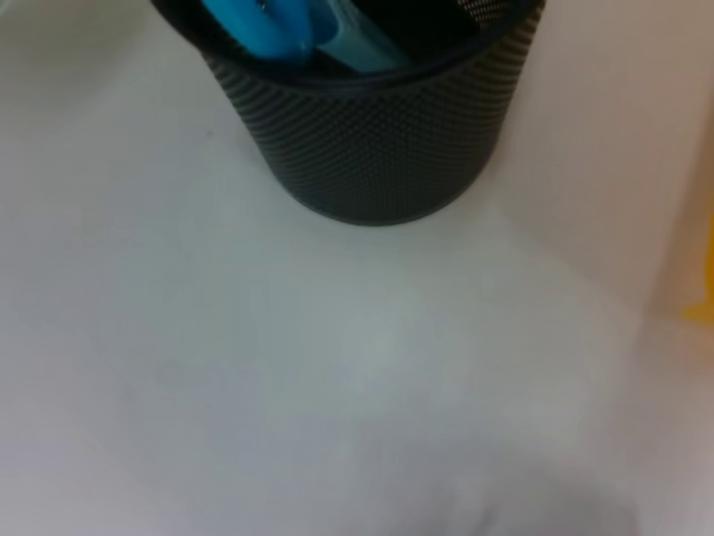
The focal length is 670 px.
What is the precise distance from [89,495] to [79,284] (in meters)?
0.064

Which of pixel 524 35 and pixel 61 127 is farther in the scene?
pixel 61 127

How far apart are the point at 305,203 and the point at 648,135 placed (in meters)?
0.109

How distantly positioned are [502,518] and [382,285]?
0.075 metres

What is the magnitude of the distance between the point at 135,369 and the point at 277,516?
0.061m

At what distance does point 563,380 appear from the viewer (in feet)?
0.655

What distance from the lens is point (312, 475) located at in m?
0.198

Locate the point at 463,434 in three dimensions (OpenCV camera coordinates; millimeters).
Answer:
(29, 48, 198)

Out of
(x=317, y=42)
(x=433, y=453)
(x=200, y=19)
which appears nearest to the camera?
(x=200, y=19)

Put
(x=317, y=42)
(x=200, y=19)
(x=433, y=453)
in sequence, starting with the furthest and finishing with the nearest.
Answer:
(x=433, y=453), (x=317, y=42), (x=200, y=19)

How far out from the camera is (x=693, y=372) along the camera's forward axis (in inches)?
7.80

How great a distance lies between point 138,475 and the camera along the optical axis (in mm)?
201

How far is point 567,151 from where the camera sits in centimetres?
21.2

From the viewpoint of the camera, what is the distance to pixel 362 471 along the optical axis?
7.79 inches

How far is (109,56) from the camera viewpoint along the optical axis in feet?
0.742

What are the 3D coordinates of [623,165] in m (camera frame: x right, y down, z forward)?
(0.080, -0.032, 0.210)

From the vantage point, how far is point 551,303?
204mm

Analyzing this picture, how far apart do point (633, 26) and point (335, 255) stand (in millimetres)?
121

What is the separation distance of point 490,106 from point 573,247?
7.0 centimetres

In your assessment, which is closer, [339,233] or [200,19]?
[200,19]

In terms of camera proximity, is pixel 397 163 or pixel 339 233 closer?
pixel 397 163

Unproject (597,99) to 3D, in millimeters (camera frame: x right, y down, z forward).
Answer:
(73, -53, 215)

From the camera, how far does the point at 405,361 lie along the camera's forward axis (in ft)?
0.666
